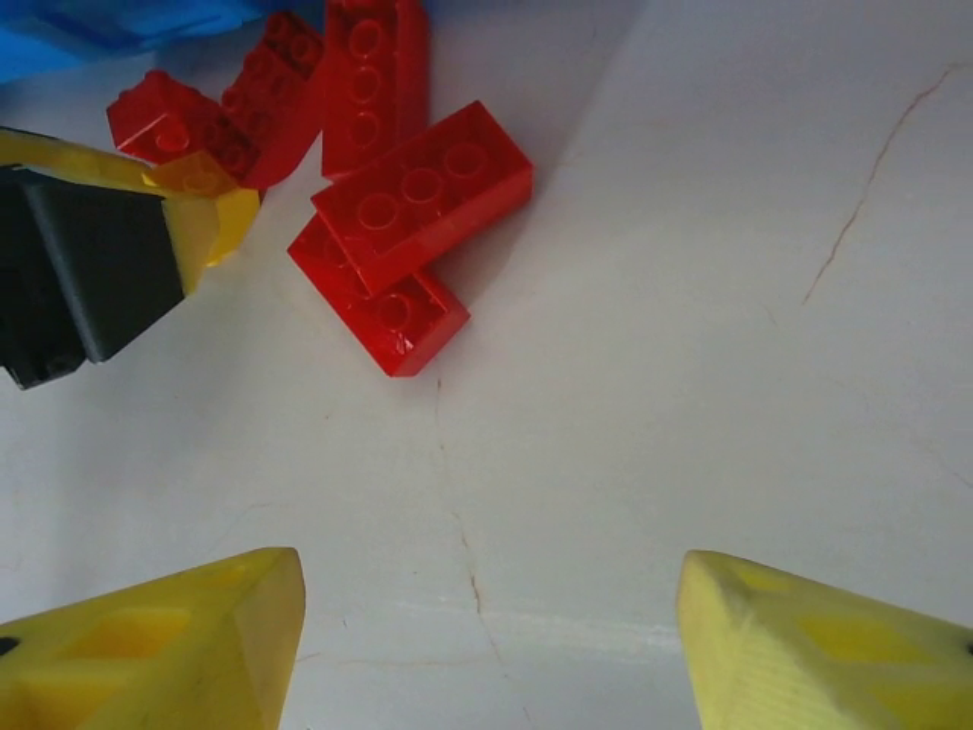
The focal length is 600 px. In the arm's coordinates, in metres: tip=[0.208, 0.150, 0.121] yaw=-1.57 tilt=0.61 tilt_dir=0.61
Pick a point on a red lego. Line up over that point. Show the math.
Red lego: at (376, 38)
Where the gripper would land: (613, 475)
Offset right in the image ≈ -0.078 m
Offset up in the image ≈ 0.149 m
Image right, in the arm's axes = (cos(yaw), sin(yaw)) = (cos(-1.57), sin(-1.57)) = (0.001, -1.000)
Image up, in the arm's axes = (-sin(yaw), cos(yaw)) = (1.000, 0.001)
Move = offset right * image right + offset up * image up = -0.078 * (0.001, -1.000) + 0.149 * (1.000, 0.001) = (0.149, 0.078) m
New position = tip + move = (0.208, 0.150) + (0.149, 0.078) = (0.357, 0.228) m
Length of the move = sqrt(0.149^2 + 0.078^2) = 0.168 m
Lined up to begin with (within 0.02 m)? 0.168 >= 0.02, so no
